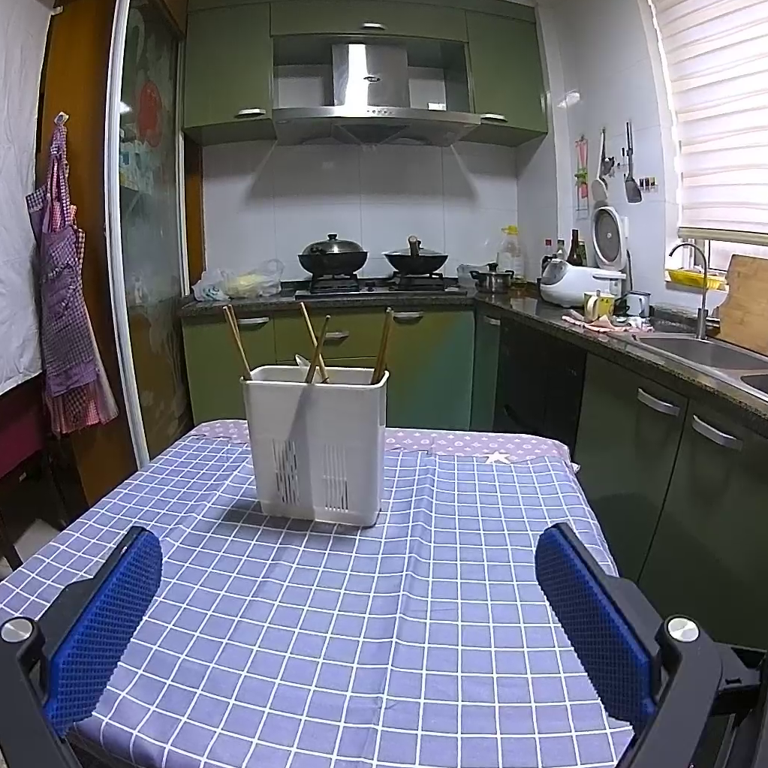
Q: Grasp planning: width of the white utensil holder? I need it in centimetres.
A: 13.9 cm
Q: Please determine how far apart the chopstick at (377,375) and the steel range hood at (369,111) are. I need it in centimetres.
A: 178.3 cm
Q: checking depth order, the white utensil holder or the steel range hood at (369,111) nearer the camera?
A: the white utensil holder
Q: depth from camera for the chopstick at (377,375)
I need it in centimetres.
A: 46.2 cm
